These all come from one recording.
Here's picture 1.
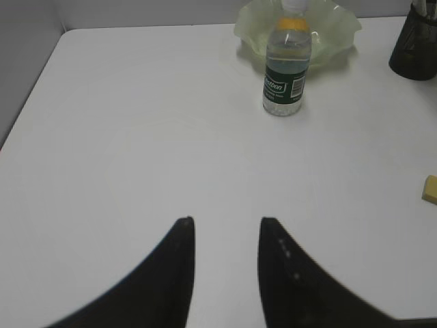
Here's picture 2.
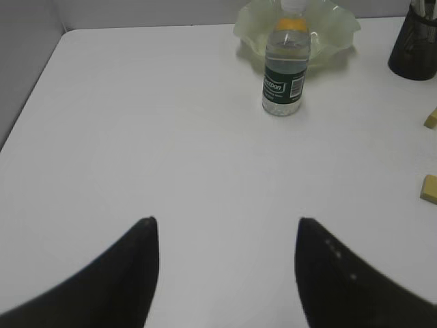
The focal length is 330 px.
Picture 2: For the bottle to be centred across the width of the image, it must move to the left.
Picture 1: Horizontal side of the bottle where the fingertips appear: left
